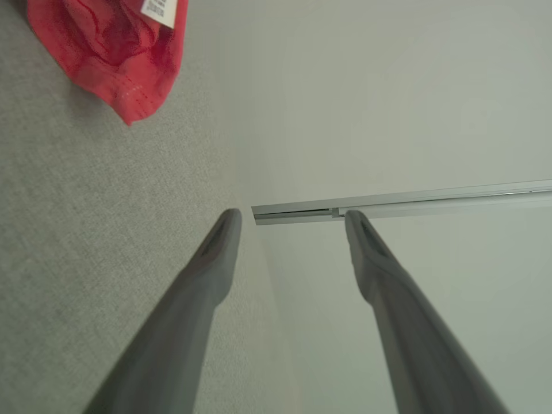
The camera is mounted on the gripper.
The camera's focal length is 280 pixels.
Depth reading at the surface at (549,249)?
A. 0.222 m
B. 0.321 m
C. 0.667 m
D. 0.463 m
C
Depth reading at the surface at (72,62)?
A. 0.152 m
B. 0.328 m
A
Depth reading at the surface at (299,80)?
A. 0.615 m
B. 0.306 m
A
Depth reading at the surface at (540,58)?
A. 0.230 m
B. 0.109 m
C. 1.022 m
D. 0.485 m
D
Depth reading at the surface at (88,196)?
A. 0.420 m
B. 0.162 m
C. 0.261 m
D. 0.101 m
B
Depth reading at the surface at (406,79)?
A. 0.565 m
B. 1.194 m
A
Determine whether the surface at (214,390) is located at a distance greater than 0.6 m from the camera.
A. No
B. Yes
A
